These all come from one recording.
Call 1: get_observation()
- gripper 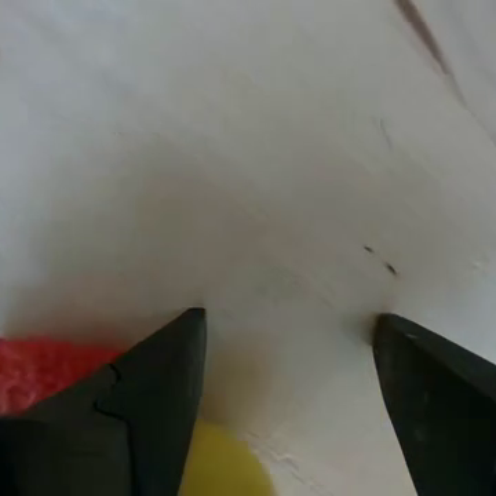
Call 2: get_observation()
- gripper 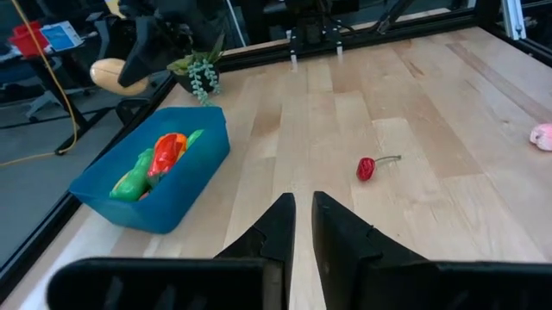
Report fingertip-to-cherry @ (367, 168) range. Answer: 0.228 meters
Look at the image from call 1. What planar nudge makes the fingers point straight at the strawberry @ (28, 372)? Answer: left: 0.060 meters, down: 0.004 meters
